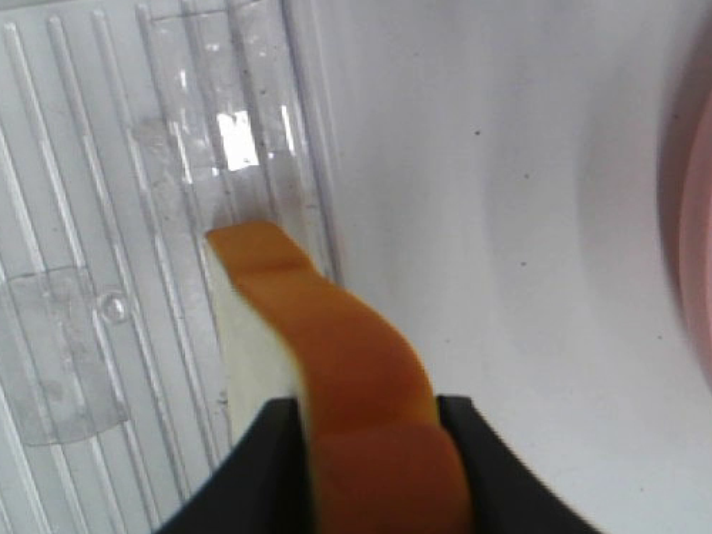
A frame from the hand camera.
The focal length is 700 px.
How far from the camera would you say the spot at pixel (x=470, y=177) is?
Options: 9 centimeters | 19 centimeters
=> 19 centimeters
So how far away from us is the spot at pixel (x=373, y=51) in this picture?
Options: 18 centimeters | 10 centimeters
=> 18 centimeters
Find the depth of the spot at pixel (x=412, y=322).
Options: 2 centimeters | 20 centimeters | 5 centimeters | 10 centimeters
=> 20 centimeters
